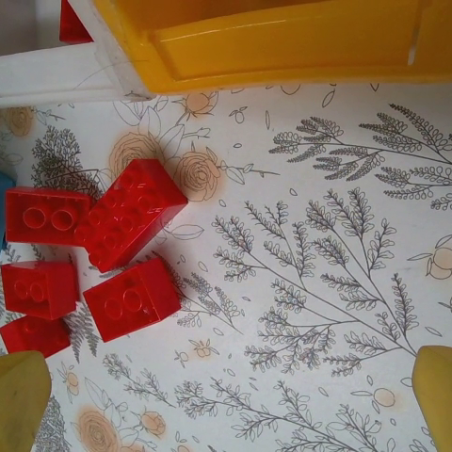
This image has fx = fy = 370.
Tapping the orange container at (x=299, y=38) on its right edge sends it which way, away from the centre or toward the centre of the image? Toward the centre.
Would pulling the orange container at (x=299, y=38) to the left bring it closer to the centre of the photo? Yes.
